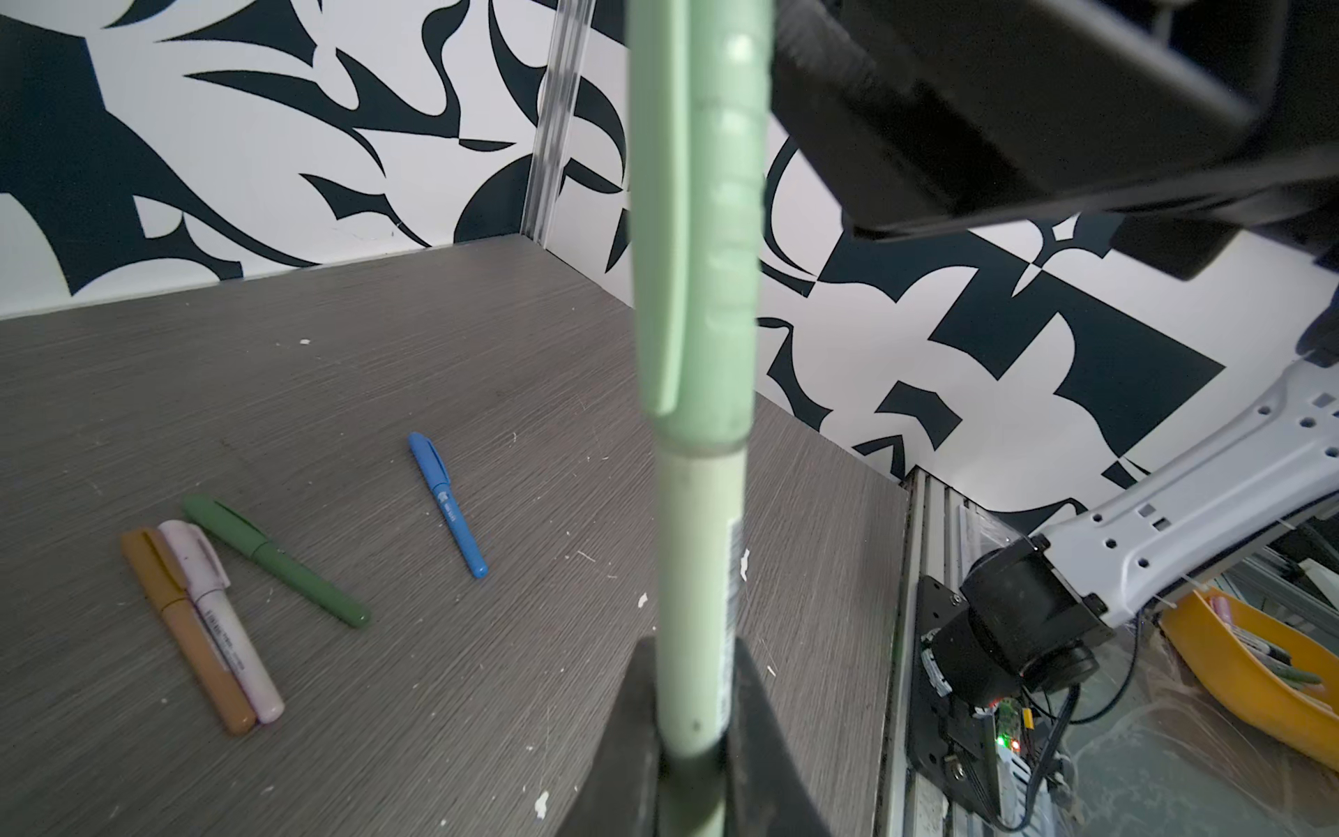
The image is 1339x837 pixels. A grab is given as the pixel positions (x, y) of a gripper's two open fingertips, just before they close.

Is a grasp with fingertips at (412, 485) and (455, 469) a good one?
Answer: Yes

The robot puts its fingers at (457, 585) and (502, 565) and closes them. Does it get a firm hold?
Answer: No

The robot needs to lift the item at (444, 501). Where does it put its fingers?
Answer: [[422, 511], [466, 497]]

